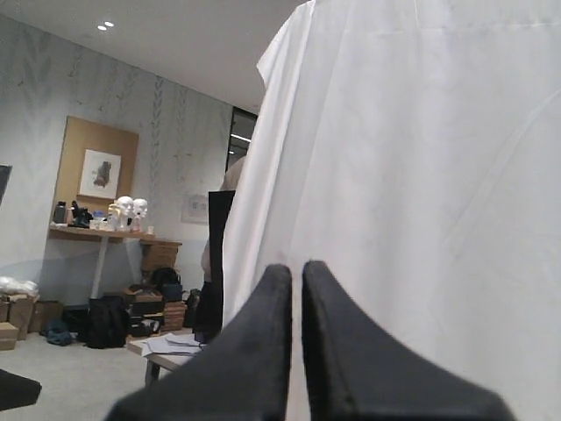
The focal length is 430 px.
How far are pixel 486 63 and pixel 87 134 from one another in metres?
5.044

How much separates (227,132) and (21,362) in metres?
3.648

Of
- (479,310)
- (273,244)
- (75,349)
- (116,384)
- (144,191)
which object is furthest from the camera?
(144,191)

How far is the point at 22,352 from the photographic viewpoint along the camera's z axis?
386.0cm

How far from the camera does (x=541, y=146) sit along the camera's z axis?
0.716 m

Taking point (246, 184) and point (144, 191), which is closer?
point (246, 184)

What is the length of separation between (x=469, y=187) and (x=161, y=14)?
401.2 centimetres

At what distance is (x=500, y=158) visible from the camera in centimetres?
74.8

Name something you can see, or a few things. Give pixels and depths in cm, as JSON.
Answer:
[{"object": "shelf", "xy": [106, 230], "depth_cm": 474.8}, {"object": "white cloth", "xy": [421, 175], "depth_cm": 82.1}]

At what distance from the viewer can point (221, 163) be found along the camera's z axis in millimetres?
6073

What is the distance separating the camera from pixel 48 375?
335.2 centimetres

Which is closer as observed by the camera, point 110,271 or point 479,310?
point 479,310

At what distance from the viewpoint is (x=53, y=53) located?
487.8 cm

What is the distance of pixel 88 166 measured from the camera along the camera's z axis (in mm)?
5083

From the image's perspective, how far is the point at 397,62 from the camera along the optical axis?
87.9cm

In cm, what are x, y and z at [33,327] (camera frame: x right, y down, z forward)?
(-262.9, 142.5, 466.6)

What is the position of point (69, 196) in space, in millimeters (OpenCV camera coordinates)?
(-2383, 30, 4942)

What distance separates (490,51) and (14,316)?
4.994 meters
